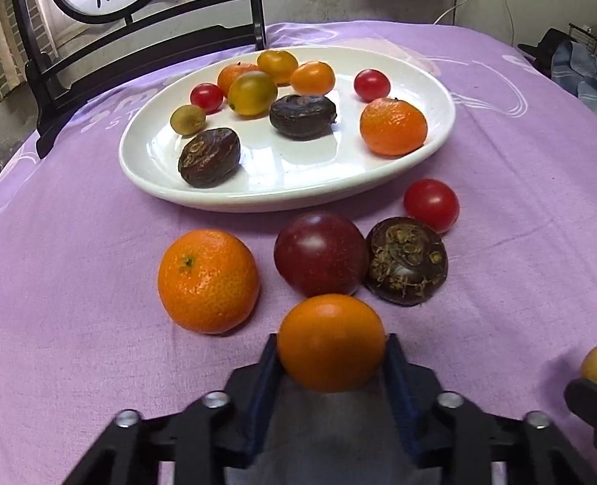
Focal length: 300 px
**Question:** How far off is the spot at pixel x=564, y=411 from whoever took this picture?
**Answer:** Its depth is about 8.3 cm.

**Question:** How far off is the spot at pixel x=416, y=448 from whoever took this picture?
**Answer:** Its depth is about 5.9 cm.

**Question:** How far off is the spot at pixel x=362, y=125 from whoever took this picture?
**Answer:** Its depth is about 17.6 cm.

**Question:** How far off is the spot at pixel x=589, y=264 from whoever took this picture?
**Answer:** Its depth is about 12.6 cm.

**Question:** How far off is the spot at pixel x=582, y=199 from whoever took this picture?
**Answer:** Its depth is about 15.7 cm.

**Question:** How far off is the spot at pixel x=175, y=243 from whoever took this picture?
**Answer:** Its depth is about 12.3 cm.

